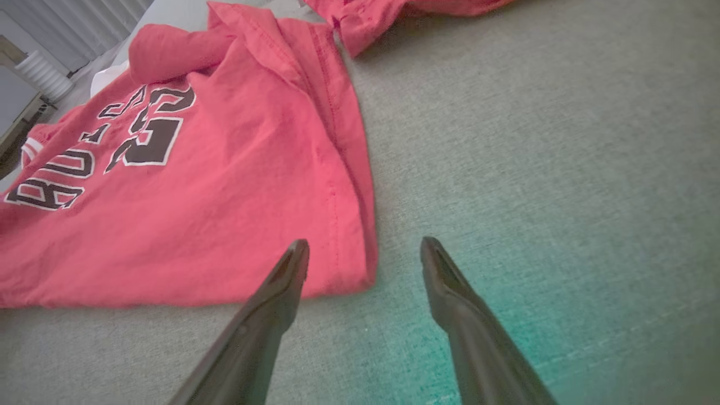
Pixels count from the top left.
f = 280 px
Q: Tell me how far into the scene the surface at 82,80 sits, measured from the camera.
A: About 2.524 m
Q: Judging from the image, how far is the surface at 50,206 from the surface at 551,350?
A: About 0.332 m
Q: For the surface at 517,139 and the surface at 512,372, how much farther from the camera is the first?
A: About 0.065 m
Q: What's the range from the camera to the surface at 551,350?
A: About 0.091 m
